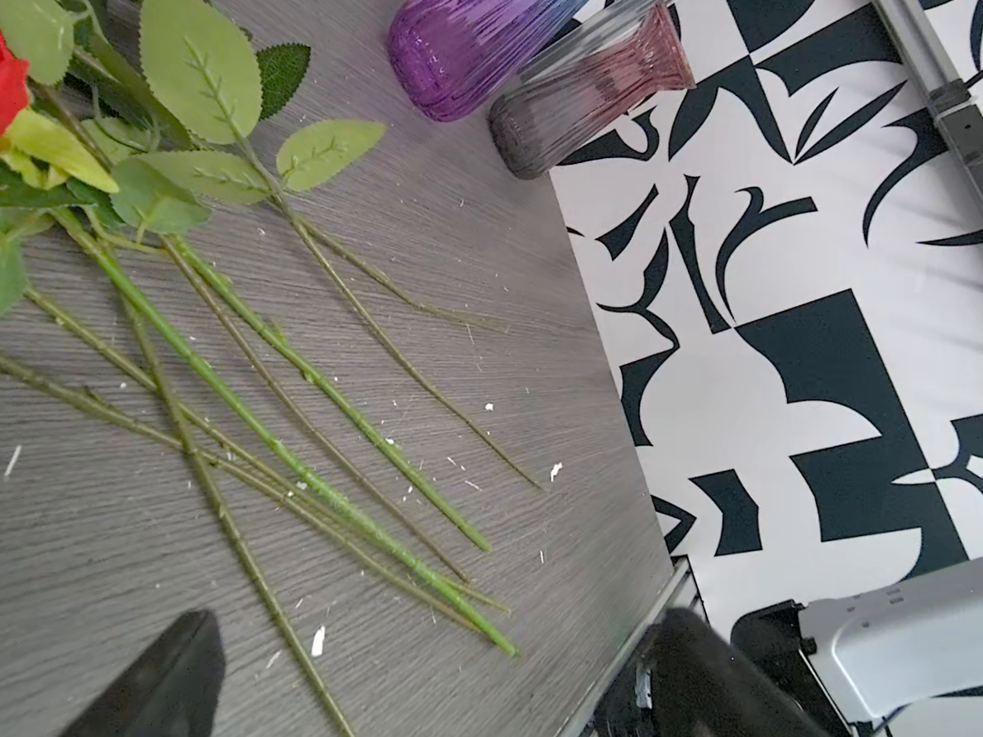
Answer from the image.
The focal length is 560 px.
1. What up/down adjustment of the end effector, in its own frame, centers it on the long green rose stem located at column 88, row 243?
It's 0.9 in up.
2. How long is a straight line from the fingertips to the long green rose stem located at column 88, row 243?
Looks like 7.2 in.
